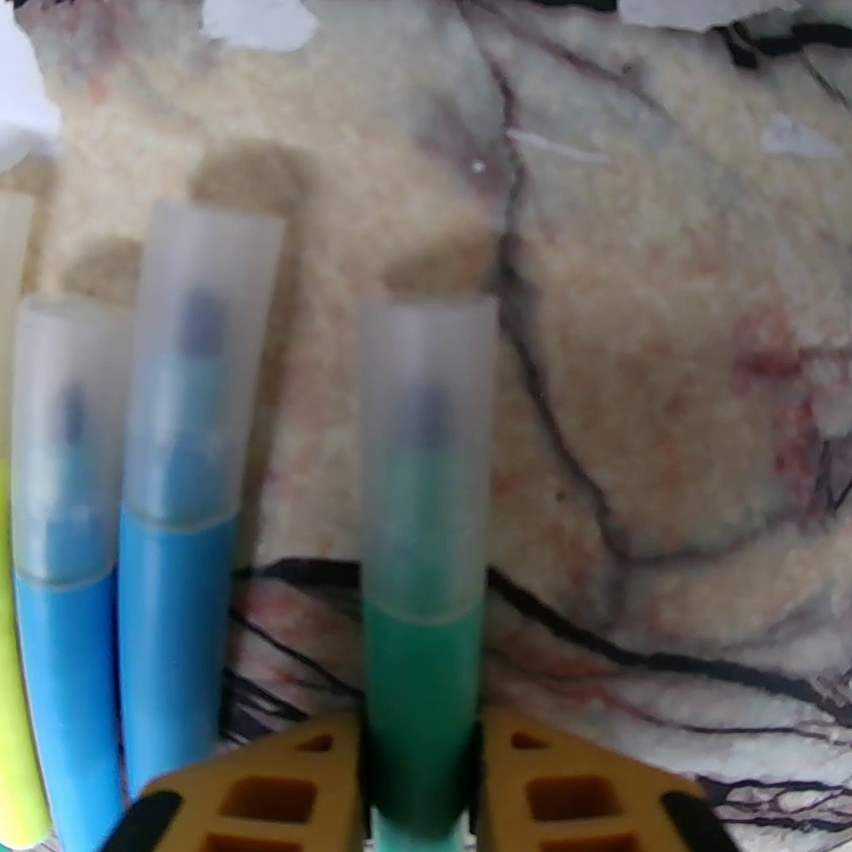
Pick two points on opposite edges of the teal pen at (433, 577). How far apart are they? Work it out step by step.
True size ~ 1.4 cm
Endpoints: (362, 577), (485, 577)
Size in pixels = 485 - 362 = 123 px
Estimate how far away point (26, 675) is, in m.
0.077
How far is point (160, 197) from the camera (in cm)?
7.5
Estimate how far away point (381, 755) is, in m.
0.079
